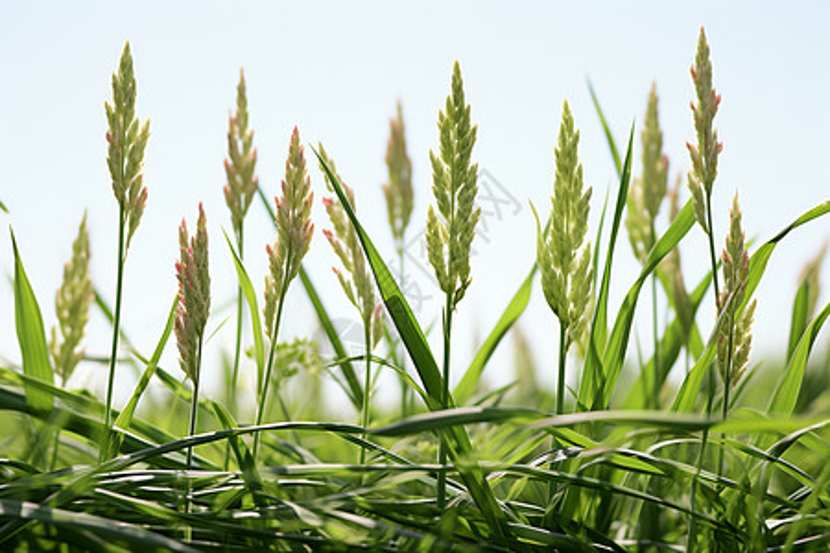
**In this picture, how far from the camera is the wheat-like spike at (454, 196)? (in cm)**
41.7 cm from the camera.

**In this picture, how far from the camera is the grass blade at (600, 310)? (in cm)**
51.6 cm from the camera.

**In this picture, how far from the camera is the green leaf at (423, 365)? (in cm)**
41.5 cm from the camera.

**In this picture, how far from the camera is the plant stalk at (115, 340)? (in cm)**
45.4 cm from the camera.

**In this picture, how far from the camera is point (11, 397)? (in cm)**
45.4 cm from the camera.

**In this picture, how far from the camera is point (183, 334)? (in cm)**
43.8 cm from the camera.

